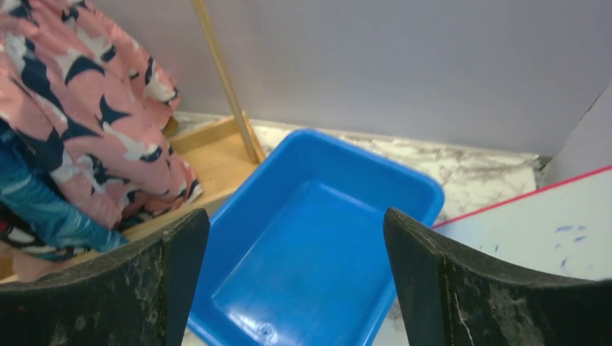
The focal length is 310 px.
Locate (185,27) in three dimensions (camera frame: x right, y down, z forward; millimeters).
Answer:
(-266, -324, 678)

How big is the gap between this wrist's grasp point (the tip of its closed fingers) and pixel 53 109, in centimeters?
39.5

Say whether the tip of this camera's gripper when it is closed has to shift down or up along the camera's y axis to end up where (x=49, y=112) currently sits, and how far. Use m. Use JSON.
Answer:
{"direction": "up", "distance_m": 0.095}

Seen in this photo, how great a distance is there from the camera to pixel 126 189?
51.8 centimetres

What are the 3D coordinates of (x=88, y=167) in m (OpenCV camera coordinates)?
(-0.303, -0.010, 0.428)

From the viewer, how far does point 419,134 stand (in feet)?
2.414

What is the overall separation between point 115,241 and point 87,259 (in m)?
0.070

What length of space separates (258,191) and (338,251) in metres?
0.188

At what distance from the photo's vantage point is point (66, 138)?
0.390 meters

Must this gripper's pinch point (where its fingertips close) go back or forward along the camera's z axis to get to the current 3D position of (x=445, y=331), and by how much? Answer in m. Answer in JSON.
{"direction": "back", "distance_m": 0.066}

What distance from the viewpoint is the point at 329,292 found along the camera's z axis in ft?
1.789

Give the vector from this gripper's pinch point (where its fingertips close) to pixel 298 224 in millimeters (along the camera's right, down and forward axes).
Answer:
(-14, 81, 484)

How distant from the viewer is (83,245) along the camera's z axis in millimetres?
481

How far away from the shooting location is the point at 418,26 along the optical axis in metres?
0.548

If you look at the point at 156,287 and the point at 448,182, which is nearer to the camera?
the point at 156,287

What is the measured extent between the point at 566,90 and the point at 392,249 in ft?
2.093

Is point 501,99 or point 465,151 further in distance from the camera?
point 465,151

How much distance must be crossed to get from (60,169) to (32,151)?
0.036 meters

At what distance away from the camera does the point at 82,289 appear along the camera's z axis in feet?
0.218

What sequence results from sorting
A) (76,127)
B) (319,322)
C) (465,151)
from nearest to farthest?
1. (76,127)
2. (319,322)
3. (465,151)

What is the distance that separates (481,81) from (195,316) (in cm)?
63.4

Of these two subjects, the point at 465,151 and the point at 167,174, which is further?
the point at 465,151

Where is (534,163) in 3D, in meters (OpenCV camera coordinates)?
(0.498, -0.026, 0.680)

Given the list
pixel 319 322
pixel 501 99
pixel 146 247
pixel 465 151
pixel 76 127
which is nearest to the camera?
pixel 146 247

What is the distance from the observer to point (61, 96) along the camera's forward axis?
1.284 ft

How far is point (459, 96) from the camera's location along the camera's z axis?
0.632 metres

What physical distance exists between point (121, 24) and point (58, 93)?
42.1 cm
